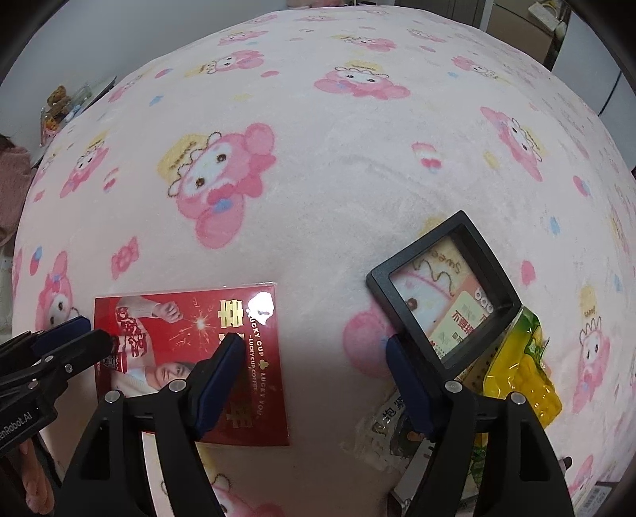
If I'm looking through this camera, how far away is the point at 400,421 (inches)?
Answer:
Approximately 4.2 inches.
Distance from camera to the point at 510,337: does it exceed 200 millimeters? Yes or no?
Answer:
No.
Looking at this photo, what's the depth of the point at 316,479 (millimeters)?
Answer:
Approximately 96 millimeters.
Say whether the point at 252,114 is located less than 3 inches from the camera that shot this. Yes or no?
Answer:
No.
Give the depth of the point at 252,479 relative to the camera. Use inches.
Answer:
Approximately 3.7 inches.
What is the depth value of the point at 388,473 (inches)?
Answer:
Approximately 3.8 inches.
